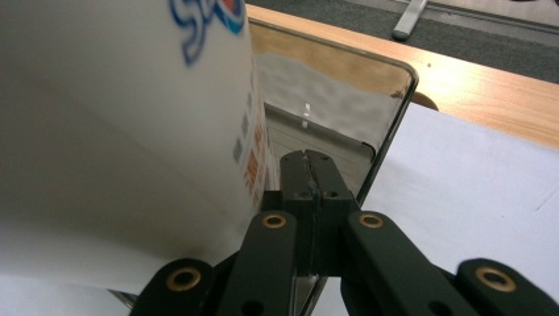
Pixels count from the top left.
From the lens, pixel (x=531, y=65) is about 109.2 cm away.
Pixel (x=427, y=79) is at a depth of 26.7 cm.
Taking depth into account, pixel (x=545, y=133) and pixel (x=398, y=171) are 13.9 cm apart.
Measured from the camera, pixel (x=309, y=120) is 22.5 cm away.
Looking at pixel (x=545, y=133) and pixel (x=472, y=171), what sits nearer the lens is pixel (x=472, y=171).
The camera sees pixel (x=398, y=171) at a depth of 19.8 cm.
From where the picture was taken, pixel (x=321, y=88) is about 19.2 cm away.
